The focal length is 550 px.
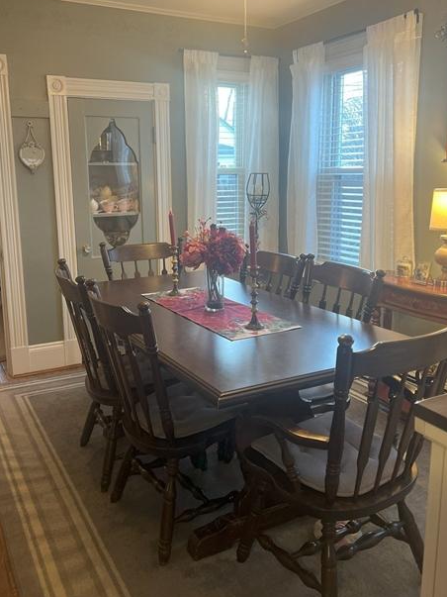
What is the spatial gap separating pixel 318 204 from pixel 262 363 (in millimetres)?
2755

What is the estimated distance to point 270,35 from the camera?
460 centimetres

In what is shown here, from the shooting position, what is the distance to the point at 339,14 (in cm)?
395

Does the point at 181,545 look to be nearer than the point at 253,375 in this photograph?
No

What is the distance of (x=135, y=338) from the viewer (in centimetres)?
220

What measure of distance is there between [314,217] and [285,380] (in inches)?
112

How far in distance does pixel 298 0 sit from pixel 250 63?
67 cm

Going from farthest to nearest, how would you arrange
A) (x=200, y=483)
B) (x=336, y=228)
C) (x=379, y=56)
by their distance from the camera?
(x=336, y=228) → (x=379, y=56) → (x=200, y=483)

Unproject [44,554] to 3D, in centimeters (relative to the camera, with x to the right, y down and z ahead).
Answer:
(-70, 100, 217)

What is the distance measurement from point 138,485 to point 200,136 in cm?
279

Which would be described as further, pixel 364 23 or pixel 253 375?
pixel 364 23

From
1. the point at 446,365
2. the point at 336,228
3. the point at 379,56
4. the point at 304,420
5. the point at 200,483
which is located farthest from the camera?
the point at 336,228

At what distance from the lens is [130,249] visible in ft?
11.7

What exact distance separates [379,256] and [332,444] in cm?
236

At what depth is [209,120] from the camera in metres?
4.36

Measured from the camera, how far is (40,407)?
351 centimetres

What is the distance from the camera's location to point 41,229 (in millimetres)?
3991

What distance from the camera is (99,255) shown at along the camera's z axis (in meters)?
4.25

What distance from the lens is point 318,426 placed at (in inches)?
83.5

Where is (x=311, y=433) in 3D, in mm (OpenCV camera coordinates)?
(263, 404, 1671)

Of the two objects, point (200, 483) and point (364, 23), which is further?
point (364, 23)

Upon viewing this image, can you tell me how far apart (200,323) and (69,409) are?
4.87 ft

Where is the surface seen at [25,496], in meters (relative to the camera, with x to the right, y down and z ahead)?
(-0.91, 0.91, 2.55)
